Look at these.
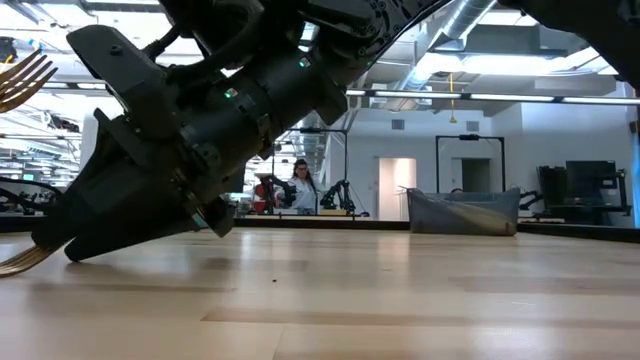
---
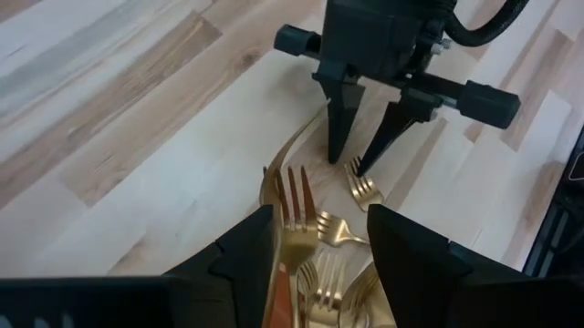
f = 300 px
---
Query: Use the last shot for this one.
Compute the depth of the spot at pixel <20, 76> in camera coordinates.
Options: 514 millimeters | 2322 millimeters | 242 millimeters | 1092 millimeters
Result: 242 millimeters
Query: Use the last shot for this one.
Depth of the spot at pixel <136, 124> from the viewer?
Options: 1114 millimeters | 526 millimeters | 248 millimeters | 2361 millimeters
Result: 248 millimeters
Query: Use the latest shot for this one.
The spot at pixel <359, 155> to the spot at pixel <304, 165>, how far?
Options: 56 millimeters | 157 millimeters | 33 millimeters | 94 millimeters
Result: 56 millimeters
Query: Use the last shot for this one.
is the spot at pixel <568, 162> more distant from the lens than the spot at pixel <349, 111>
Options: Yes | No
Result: Yes
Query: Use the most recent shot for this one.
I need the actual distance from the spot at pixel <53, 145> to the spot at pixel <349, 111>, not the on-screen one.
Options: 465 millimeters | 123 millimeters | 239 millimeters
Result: 239 millimeters
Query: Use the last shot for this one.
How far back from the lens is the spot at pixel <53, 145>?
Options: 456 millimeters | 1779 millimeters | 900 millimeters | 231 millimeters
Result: 231 millimeters
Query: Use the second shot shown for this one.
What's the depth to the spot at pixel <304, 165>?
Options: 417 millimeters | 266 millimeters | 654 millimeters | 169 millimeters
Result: 266 millimeters
